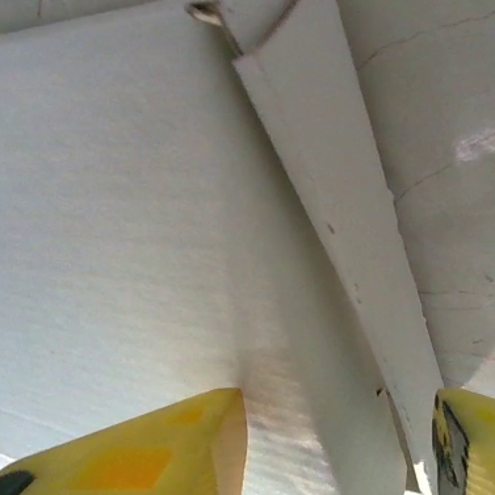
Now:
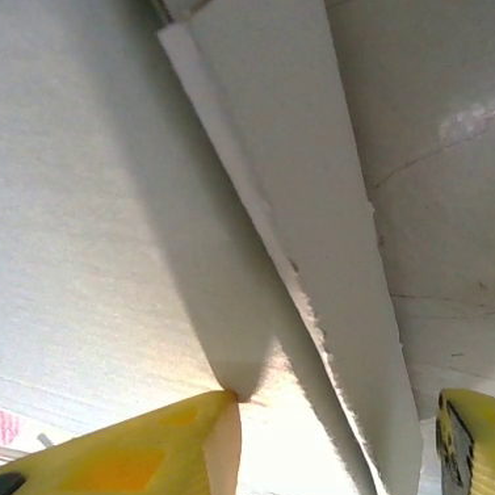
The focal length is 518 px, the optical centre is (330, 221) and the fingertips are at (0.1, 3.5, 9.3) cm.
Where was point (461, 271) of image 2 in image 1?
[470, 267]
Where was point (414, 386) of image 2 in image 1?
[443, 374]
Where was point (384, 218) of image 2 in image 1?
[404, 228]
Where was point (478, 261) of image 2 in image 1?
[482, 258]
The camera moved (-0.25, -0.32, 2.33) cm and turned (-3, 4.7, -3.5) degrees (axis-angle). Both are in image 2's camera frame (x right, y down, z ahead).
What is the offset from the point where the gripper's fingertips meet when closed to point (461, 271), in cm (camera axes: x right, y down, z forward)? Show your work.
In image 1: (470, 267)
Lens distortion: small
With the camera's turn undone = (470, 267) rotated by (3, -4.7, 3.5) degrees = (423, 246)
Parallax in x = 423 - 461 = -38 px
Pixels from centre = 423 - 330 = 93 px
Depth = (focal length * move right - pixels from centre * move ahead) / parallax = (518 * (-0.25) - 93 * 2.33) / (-38) = (-129.5 - 216.69) / (-38) = -346.19 / (-38) = 9.1 cm
Right of the camera = (x - centre x) * depth / focal length = (461 - 330) * 9.1 / 518 = 2.3 cm
Down from the camera = (y - centre y) * depth / focal length = (271 - 221) * 9.1 / 518 = 0.9 cm
From the fingertips = (right, down, depth) - fingertips = (2.3, 0.9, 9.1) - (0.1, 3.5, 9.3) = (2.2, -2.6, -0.2) cm
Is that point where the fingertips would close? no
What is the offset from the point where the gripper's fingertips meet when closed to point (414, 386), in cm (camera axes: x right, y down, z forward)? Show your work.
In image 1: (443, 374)
Lens distortion: small
With the camera's turn undone = (443, 374) rotated by (3, -4.7, 3.5) degrees = (390, 348)
Parallax in y = 348 - 386 = -38 px
Pixels from centre = 348 - 221 = 127 px
Depth = (focal length * move down - pixels from centre * move ahead) / parallax = (518 * (-0.32) - 127 * 2.33) / (-38) = (-165.76 - 295.91) / (-38) = -461.67 / (-38) = 12.1 cm
Right of the camera = (x - centre x) * depth / focal length = (414 - 330) * 12.1 / 518 = 2.0 cm
Down from the camera = (y - centre y) * depth / focal length = (386 - 221) * 12.1 / 518 = 3.9 cm
From the fingertips = (right, down, depth) - fingertips = (2.0, 3.9, 12.1) - (0.1, 3.5, 9.3) = (1.9, 0.4, 2.8) cm
Is that point where the fingertips would close? no
